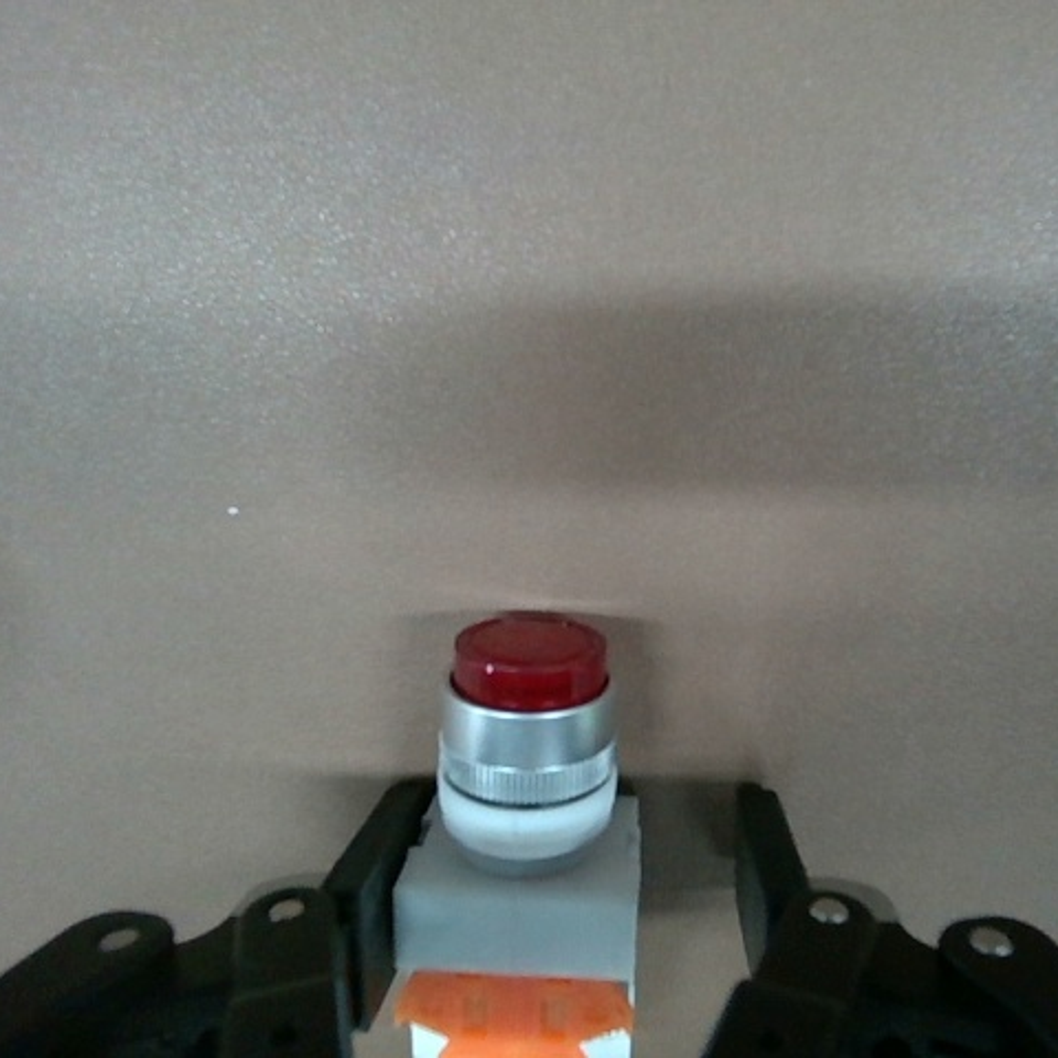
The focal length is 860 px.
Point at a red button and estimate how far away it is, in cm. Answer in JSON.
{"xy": [523, 662], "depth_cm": 12.5}
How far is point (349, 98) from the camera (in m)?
0.12
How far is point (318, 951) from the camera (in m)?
0.10
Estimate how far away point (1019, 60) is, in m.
0.12
